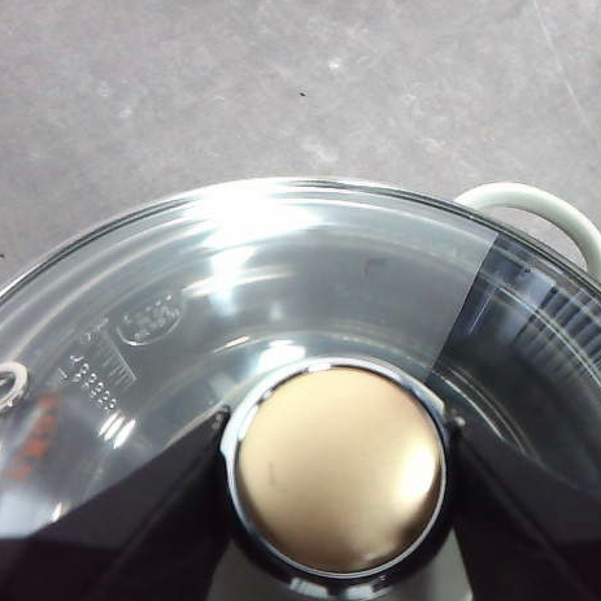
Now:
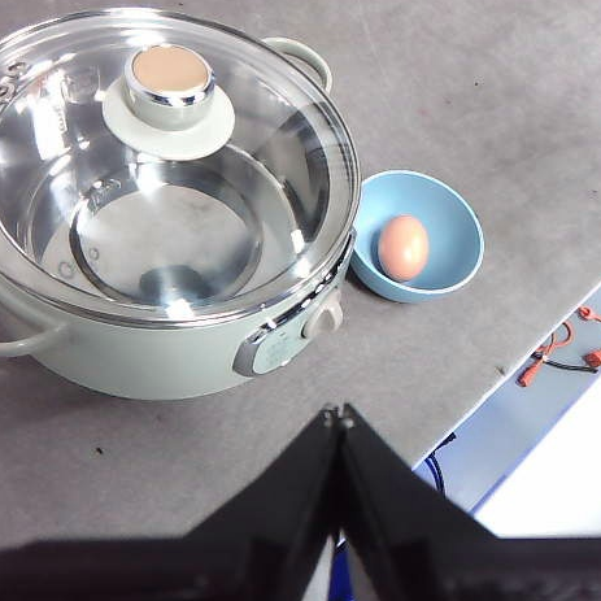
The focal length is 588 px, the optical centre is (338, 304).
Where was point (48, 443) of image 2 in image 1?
out of view
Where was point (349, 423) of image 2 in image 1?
on the gripper
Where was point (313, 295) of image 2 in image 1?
out of view
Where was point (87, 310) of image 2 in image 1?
out of view
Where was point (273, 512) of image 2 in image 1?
on the gripper
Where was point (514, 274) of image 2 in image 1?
out of view
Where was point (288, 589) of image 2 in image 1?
on the gripper
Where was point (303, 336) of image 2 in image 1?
out of view
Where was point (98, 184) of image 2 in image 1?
hidden
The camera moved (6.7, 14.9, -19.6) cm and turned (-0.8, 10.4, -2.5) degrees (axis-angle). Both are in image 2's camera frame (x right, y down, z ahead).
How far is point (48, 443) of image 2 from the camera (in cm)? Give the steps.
In image 1: out of view, so can't triangulate
Estimated depth ~ 39.8 cm
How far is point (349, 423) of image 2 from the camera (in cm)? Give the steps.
In image 1: it moves with the camera, so can't triangulate
Estimated depth ~ 11.8 cm
